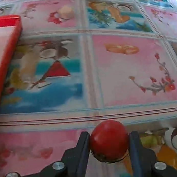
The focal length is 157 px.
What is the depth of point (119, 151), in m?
0.105
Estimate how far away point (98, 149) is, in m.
0.105
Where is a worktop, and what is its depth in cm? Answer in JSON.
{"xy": [136, 62], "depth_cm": 21.8}
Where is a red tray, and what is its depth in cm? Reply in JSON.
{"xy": [6, 62], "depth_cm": 15.1}
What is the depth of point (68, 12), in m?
0.237
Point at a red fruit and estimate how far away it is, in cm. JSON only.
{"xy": [108, 143], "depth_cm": 10.5}
